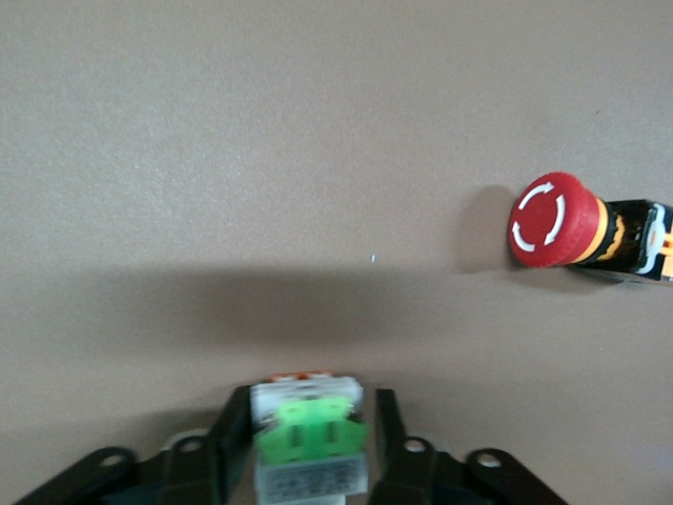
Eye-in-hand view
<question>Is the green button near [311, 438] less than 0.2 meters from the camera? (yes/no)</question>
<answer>yes</answer>
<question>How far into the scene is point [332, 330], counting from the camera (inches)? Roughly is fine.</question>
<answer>6 inches</answer>
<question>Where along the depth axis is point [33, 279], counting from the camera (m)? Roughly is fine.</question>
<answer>0.13 meters</answer>
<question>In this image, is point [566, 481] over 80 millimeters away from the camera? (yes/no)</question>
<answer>yes</answer>
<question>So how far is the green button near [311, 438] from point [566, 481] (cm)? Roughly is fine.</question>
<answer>14 centimeters</answer>
